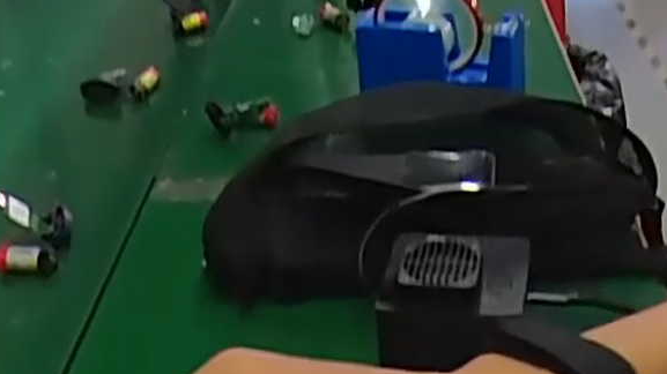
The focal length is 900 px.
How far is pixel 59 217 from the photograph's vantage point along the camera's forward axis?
636 mm

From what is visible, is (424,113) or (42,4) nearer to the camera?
(424,113)

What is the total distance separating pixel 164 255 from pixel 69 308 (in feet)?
0.385

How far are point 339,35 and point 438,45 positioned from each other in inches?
8.94

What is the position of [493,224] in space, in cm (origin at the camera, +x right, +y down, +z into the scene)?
(9.1, 2.1, 50.8)

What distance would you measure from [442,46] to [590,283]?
288 millimetres

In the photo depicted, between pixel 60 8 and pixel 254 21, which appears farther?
pixel 60 8

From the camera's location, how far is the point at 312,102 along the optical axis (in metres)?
0.937

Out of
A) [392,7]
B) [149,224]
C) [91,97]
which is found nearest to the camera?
[149,224]

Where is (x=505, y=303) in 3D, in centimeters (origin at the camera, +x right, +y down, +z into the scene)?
(8.7, 5.9, 44.8)

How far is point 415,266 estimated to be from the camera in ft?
1.533

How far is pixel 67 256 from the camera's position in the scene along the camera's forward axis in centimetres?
63.3

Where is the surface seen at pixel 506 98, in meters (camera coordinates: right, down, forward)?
(0.115, -0.059, 0.596)

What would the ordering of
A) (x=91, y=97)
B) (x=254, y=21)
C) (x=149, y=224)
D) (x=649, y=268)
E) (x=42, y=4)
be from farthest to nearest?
(x=42, y=4) > (x=254, y=21) > (x=91, y=97) > (x=149, y=224) > (x=649, y=268)

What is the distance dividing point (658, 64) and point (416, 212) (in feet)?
8.071

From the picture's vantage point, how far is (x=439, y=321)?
445mm

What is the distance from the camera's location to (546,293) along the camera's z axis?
19.15 inches

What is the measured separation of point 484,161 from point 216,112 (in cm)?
25.0

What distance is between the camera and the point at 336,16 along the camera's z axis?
3.056 ft

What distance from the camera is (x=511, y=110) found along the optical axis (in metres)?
0.582

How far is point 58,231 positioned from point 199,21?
15.88 inches

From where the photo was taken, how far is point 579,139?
614mm

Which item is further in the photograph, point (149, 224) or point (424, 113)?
point (149, 224)
